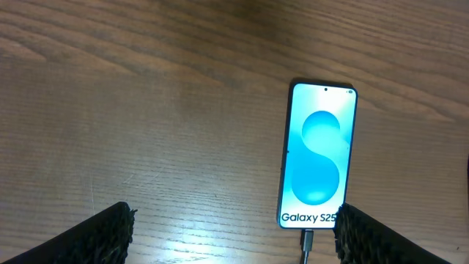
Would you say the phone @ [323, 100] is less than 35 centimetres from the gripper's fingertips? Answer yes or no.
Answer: Yes
